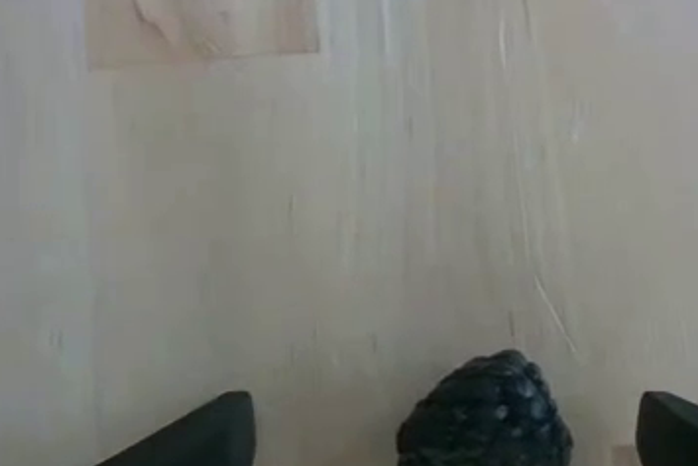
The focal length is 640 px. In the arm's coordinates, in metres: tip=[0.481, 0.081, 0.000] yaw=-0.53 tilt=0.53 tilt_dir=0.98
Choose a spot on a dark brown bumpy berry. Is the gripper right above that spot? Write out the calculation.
Dark brown bumpy berry: at (488, 425)
Where the gripper would land: (463, 418)
Gap right in the image ≈ 0.002 m
Gap up in the image ≈ -0.002 m
Image right, in the arm's axes = (cos(yaw), sin(yaw)) = (cos(-0.53), sin(-0.53)) = (0.863, -0.506)
Image up, in the arm's axes = (-sin(yaw), cos(yaw)) = (0.506, 0.863)
Move = gap right * image right + gap up * image up = 0.002 * (0.863, -0.506) + (-0.002) * (0.506, 0.863) = (0.001, -0.003) m
Target = tip + move = (0.481, 0.081) + (0.001, -0.003) = (0.482, 0.078) m
Distance to move = sqrt(0.001^2 + (-0.003)^2) = 0.003 m
Lined up (within 0.02 m)? 0.003 < 0.02, so yes
